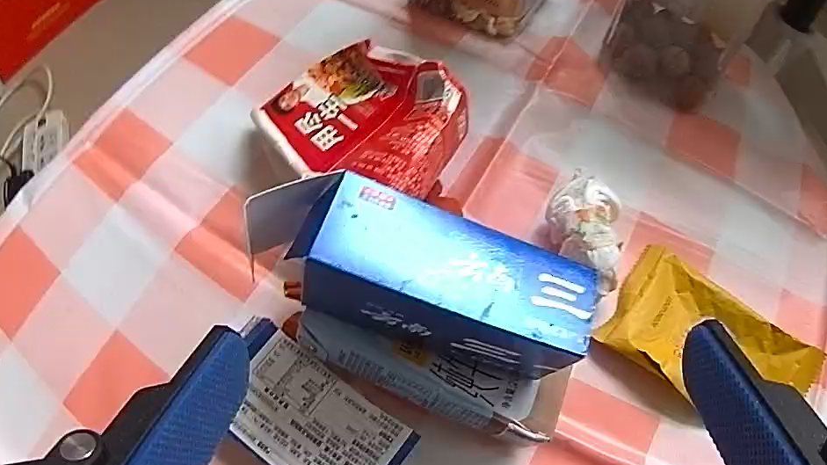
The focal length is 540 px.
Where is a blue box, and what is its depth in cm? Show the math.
Pixel: (391, 264)
Edge pixels: (248, 206), (588, 343)
Apparent size = sqrt((588 - 248)^2 + (343 - 206)^2) = 367 px
Physical size ≈ 13.0 cm
Distance = focal length * physical size / apparent size = 540 * 13.0 / 367 = 19.1 cm
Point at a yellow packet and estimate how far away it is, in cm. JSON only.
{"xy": [664, 295], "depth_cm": 28.6}
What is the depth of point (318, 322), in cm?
21.5
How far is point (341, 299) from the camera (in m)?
0.191
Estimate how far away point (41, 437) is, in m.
0.201
